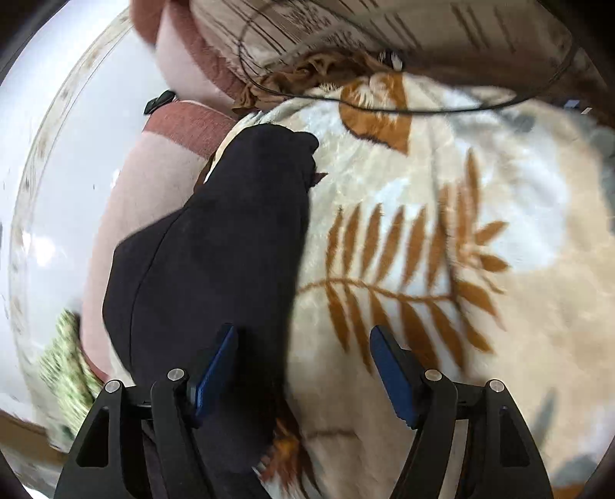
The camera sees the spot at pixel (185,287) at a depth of 14.1 cm.
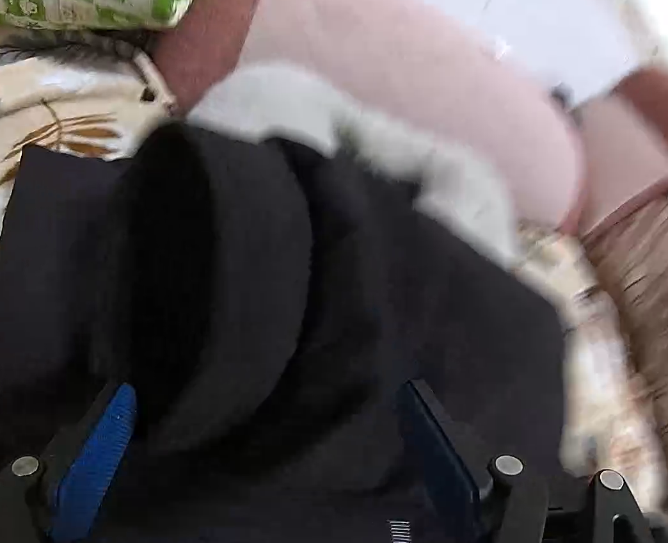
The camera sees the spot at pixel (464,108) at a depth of 47.1 cm.
